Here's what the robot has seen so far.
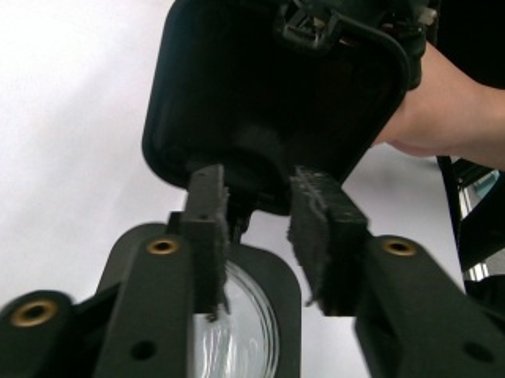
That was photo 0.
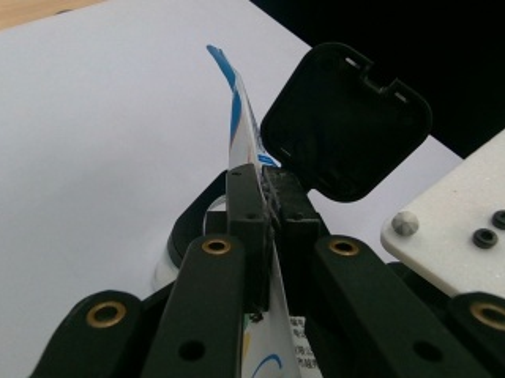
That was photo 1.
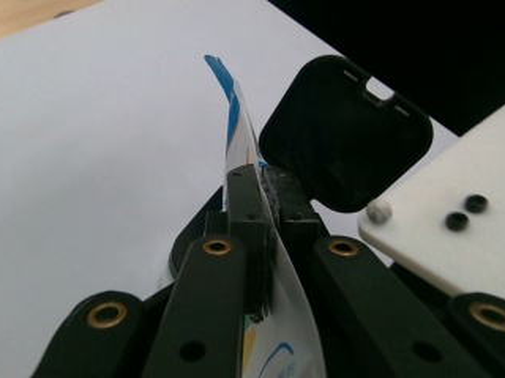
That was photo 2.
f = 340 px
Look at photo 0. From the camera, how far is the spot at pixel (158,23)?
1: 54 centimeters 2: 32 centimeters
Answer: 2
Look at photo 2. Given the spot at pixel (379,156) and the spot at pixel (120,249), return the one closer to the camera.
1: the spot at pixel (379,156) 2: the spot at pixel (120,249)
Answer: 1
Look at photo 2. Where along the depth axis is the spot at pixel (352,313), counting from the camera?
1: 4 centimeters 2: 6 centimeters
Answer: 2
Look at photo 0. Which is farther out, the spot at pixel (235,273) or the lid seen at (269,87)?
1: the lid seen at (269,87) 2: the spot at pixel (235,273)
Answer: 2
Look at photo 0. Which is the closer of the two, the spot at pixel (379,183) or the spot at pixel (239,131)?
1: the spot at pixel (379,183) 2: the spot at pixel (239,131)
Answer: 2
